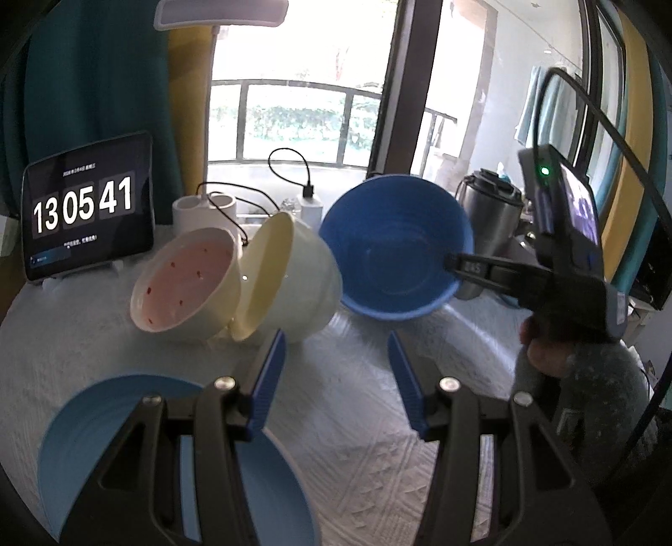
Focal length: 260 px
Is the spot at pixel (211,329) nearer the camera than the spot at pixel (264,124), or is it the reverse?
The spot at pixel (211,329).

Work out how far the spot at pixel (366,243) is from the camera's viewpoint. A rough figure will do.
32 cm.

The spot at pixel (387,203) and the spot at pixel (249,150): which one is nearer to the camera?
The spot at pixel (387,203).

